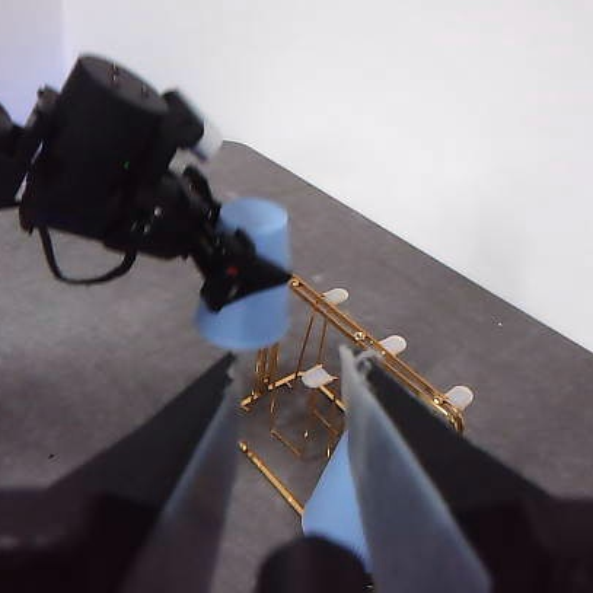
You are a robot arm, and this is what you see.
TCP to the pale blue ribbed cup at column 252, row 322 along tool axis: 12.7 inches.
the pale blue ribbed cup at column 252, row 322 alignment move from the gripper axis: Left by 1.5 inches / down by 6.4 inches.
